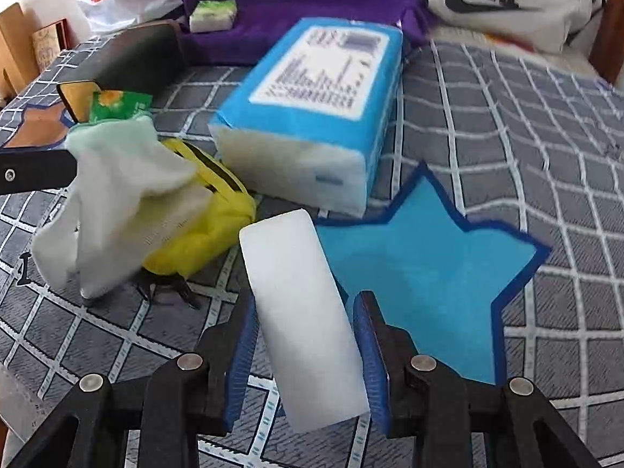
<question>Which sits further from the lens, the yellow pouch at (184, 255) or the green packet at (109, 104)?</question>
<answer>green packet</answer>
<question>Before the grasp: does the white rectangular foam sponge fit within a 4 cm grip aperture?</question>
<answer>Yes</answer>
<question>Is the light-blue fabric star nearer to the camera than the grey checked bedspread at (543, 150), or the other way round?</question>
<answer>light-blue fabric star</answer>
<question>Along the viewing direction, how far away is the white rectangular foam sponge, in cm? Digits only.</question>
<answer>9.7</answer>
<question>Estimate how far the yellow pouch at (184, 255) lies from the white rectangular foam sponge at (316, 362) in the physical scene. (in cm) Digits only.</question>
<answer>8.4</answer>
